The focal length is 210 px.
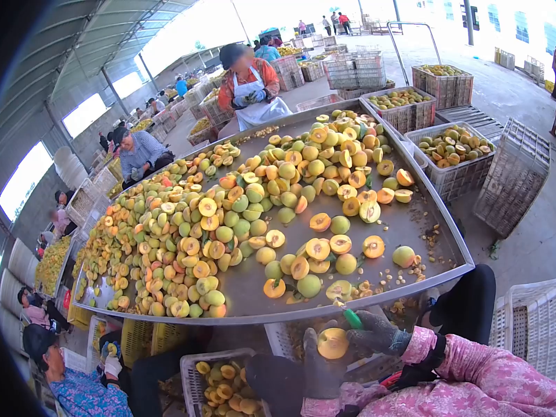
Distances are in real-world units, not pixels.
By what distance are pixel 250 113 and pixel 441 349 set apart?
167.4 cm

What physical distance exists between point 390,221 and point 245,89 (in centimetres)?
131.2

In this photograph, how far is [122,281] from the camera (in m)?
0.821

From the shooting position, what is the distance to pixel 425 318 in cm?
55.1

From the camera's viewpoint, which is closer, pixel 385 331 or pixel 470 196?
pixel 385 331

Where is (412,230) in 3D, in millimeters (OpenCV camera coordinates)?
(391, 64, 533)

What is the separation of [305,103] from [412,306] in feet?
5.201

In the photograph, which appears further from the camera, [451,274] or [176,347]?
[176,347]

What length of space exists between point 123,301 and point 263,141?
1145 mm

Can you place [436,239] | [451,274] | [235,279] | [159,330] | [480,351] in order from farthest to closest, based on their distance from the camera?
[159,330] > [235,279] > [436,239] > [451,274] > [480,351]

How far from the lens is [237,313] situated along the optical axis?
1.910 feet

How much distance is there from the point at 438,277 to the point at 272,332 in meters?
0.524

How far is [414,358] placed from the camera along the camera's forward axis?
0.237 meters

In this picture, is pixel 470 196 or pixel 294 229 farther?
pixel 470 196

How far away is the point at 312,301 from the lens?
52.5 cm

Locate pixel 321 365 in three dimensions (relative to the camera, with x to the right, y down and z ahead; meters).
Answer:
(0.070, 0.286, 0.307)

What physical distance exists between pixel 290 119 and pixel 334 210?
0.720 meters

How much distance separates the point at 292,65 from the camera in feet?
8.485

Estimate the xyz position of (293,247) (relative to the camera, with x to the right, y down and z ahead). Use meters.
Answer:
(0.048, 0.126, 0.687)

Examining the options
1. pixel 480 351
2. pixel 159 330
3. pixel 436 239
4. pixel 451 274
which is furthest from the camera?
pixel 159 330

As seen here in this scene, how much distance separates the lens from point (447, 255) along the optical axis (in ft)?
1.444

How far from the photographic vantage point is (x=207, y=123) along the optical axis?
2205mm

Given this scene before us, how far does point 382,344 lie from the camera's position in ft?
0.893
